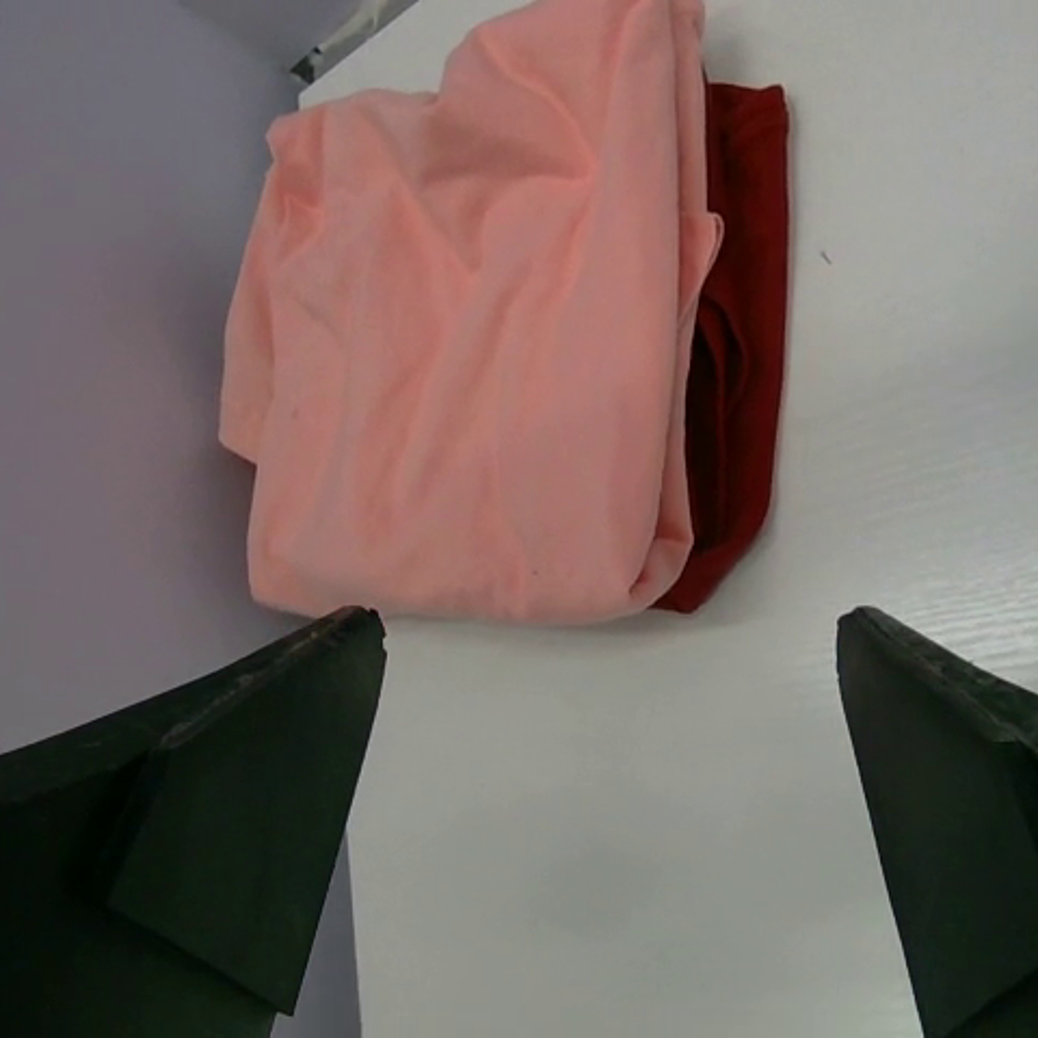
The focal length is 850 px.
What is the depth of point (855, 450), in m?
0.291
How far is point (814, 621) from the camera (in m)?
0.291
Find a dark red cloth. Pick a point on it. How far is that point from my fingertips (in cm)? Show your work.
Where the fingertips would meet: at (601, 623), depth: about 14.9 cm
Dark red cloth: at (742, 314), depth: about 30.7 cm
Forward = object depth - fingertip depth = 30.7 - 14.9 = 15.8 cm
Right of the fingertips: about 4.5 cm
Down from the fingertips: about -9.5 cm
Total distance = sqrt(forward^2 + right^2 + down^2) = sqrt(15.8^2 + 4.5^2 + (-9.5)^2) = 19.0 cm
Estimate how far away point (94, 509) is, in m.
0.375
